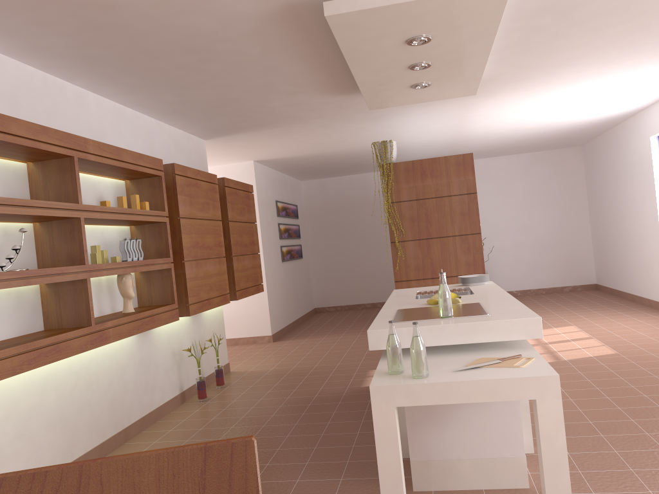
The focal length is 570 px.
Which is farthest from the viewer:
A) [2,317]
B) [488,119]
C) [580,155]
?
[580,155]

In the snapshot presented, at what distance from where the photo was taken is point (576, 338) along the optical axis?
5.95m

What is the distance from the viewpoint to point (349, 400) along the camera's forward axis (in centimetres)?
451

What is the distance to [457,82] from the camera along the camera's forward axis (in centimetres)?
431

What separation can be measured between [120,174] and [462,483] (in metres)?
2.91

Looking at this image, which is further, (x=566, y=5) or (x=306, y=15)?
(x=566, y=5)

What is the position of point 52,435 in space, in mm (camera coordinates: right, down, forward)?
(-1601, 1088, 3298)

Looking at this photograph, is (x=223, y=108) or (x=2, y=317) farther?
(x=223, y=108)

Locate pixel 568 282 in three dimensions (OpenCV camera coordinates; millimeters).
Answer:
(4174, 624, 9963)

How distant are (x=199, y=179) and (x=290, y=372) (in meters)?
2.17

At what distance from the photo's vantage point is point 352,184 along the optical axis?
10585 millimetres

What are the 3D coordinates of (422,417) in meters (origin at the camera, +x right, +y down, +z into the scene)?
(0.45, 0.82, 2.76)

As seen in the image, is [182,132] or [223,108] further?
[182,132]

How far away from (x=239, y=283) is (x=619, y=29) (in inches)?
151

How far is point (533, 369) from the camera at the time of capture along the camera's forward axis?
232cm

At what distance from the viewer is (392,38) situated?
10.5ft

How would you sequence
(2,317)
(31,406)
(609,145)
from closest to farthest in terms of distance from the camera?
(2,317) → (31,406) → (609,145)

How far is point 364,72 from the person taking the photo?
3803mm

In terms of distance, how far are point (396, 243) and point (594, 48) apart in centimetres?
245

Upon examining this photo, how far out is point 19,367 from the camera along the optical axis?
2589 millimetres

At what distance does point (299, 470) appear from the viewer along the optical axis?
3188mm

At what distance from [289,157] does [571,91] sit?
3.68m

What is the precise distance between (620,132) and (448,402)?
707cm
